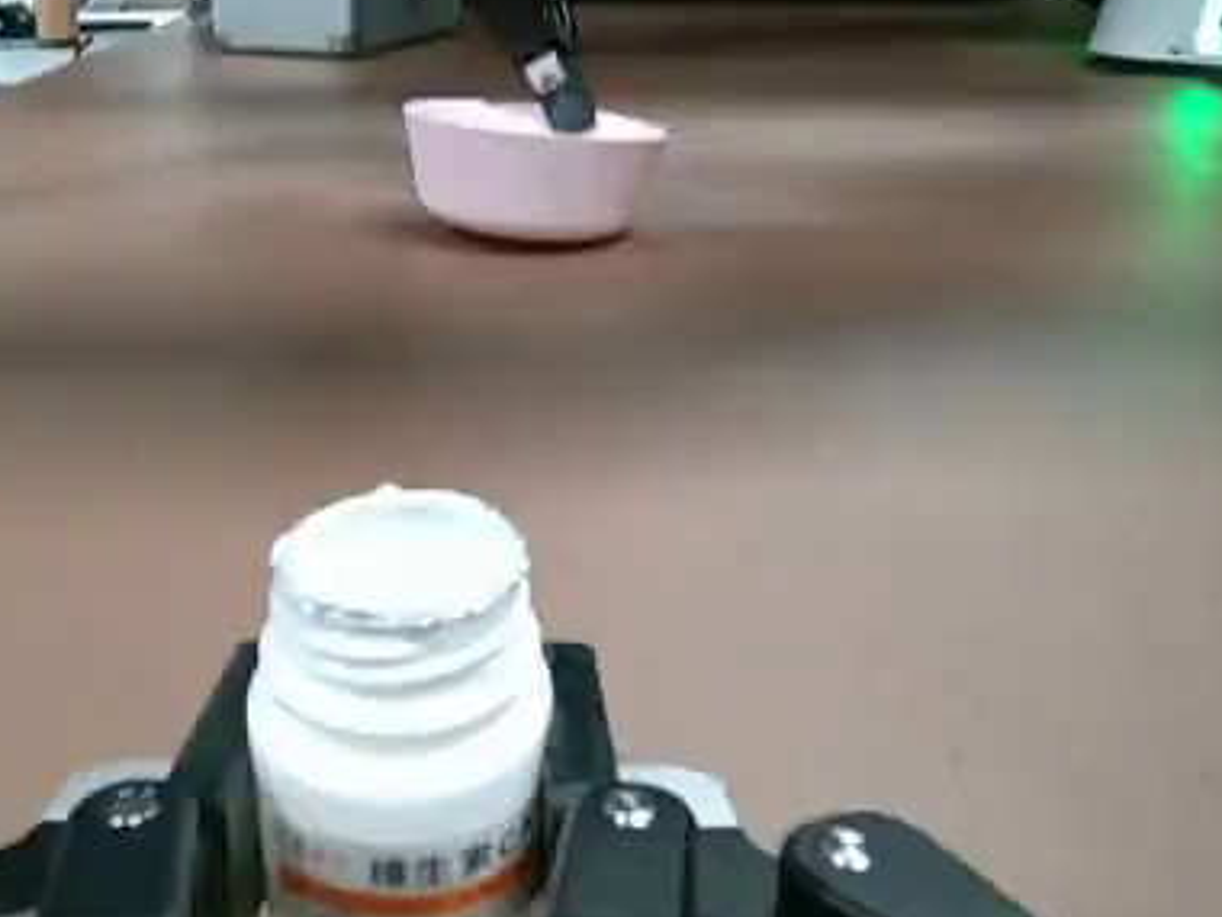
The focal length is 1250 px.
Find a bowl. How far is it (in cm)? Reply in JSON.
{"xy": [538, 168], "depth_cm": 51.8}
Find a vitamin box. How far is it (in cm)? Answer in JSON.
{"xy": [403, 767], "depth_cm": 12.3}
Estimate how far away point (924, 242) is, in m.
0.55
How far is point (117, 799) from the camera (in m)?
0.11
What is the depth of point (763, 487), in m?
0.33
